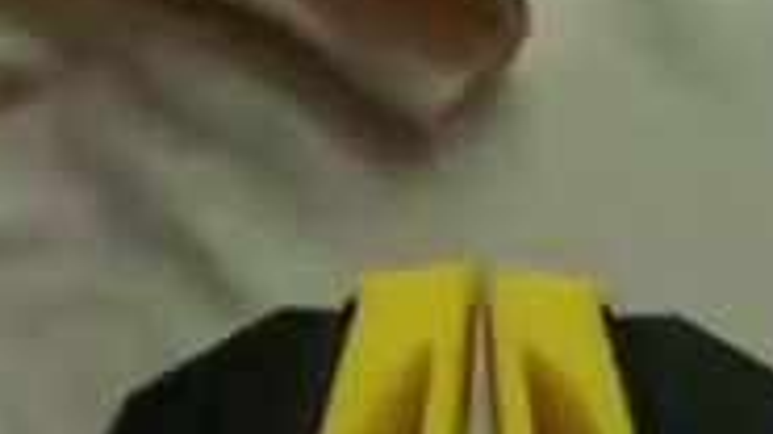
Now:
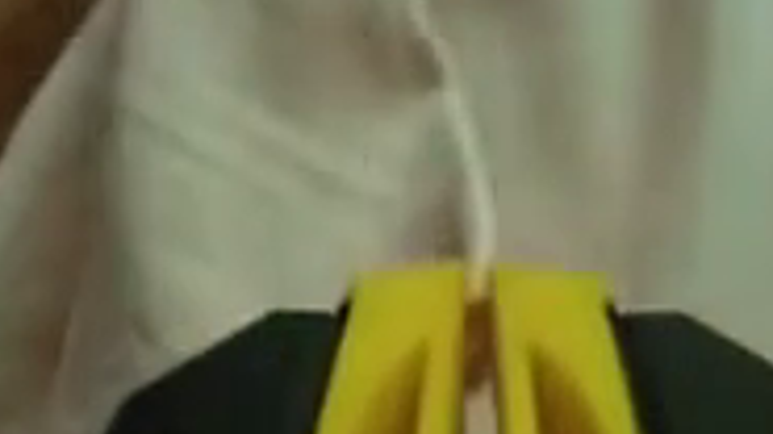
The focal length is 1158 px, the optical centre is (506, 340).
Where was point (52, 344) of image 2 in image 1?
out of view
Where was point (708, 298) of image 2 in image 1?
out of view
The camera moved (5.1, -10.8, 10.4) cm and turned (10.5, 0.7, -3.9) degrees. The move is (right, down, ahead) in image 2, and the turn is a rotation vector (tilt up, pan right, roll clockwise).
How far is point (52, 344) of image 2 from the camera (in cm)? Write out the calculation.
In image 1: out of view, so can't triangulate
Depth: about 22.5 cm
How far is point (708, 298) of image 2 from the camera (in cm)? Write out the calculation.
In image 1: out of view, so can't triangulate
Depth: about 23.0 cm
